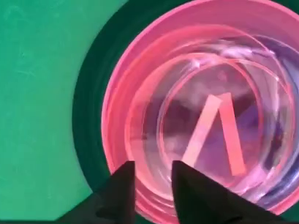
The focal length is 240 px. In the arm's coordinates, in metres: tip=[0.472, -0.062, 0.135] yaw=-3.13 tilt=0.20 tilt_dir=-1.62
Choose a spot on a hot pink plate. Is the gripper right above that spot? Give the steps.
Hot pink plate: at (118, 109)
Going straight down, the gripper lands at: (142, 136)
Error right in the picture ≈ -0.021 m
Error up in the picture ≈ 0.025 m
Picture right, in the arm's axes = (cos(yaw), sin(yaw)) = (cos(-3.13), sin(-3.13)) = (-1.000, -0.012)
Picture up, in the arm's axes = (-sin(yaw), cos(yaw)) = (0.012, -1.000)
Move = error right × picture right + error up × picture up = -0.021 × (-1.000, -0.012) + 0.025 × (0.012, -1.000) = (0.021, -0.025) m
Goal = tip + move = (0.472, -0.062) + (0.021, -0.025) = (0.493, -0.087) m
Length of the move = √(0.021² + (-0.025)²) = 0.033 m
Lined up (within 0.02 m)? 0.033 ≥ 0.02, so no
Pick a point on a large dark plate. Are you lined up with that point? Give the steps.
Large dark plate: at (87, 109)
Going straight down, the gripper lands at: (142, 136)
Error right in the picture ≈ -0.049 m
Error up in the picture ≈ 0.025 m
Picture right, in the arm's axes = (cos(yaw), sin(yaw)) = (cos(-3.13), sin(-3.13)) = (-1.000, -0.012)
Picture up, in the arm's axes = (-sin(yaw), cos(yaw)) = (0.012, -1.000)
Move = error right × picture right + error up × picture up = -0.049 × (-1.000, -0.012) + 0.025 × (0.012, -1.000) = (0.049, -0.024) m
Goal = tip + move = (0.472, -0.062) + (0.049, -0.024) = (0.521, -0.086) m
Length of the move = √(0.049² + (-0.024)²) = 0.055 m
Lined up (within 0.02 m)? 0.055 ≥ 0.02, so no
